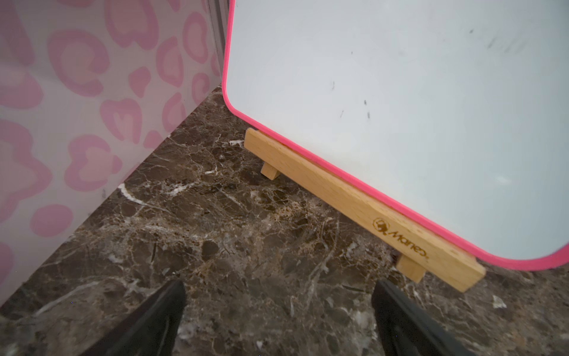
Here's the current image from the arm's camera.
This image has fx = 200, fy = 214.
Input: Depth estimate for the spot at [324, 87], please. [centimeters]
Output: Roughly 14.5 cm
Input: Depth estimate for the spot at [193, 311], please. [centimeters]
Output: Roughly 15.3 cm
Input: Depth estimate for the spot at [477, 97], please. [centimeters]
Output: Roughly 10.7 cm
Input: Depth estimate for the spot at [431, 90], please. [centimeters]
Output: Roughly 11.6 cm
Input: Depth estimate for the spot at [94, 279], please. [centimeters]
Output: Roughly 16.7 cm
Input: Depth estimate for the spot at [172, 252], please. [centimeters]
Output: Roughly 18.0 cm
